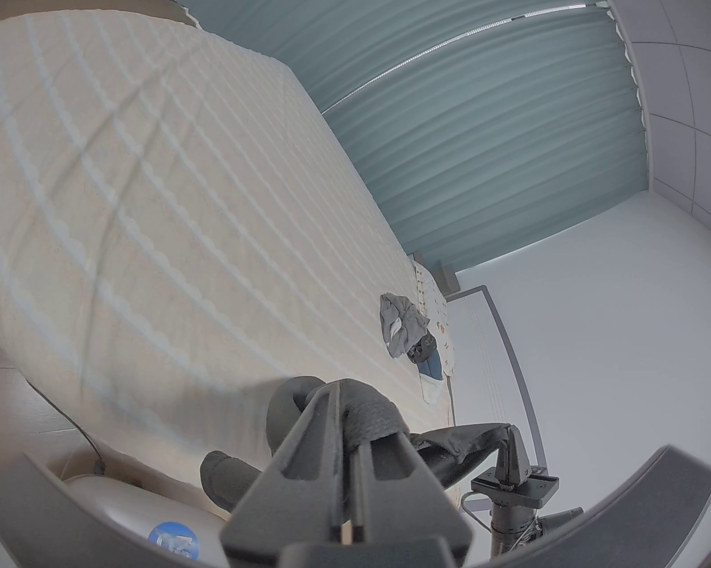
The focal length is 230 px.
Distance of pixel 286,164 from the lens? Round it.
57 centimeters
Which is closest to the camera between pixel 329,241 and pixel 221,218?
Pixel 221,218
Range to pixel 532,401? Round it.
98 centimeters
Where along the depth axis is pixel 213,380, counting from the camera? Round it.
25 centimeters
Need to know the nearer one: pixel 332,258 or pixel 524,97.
Pixel 332,258
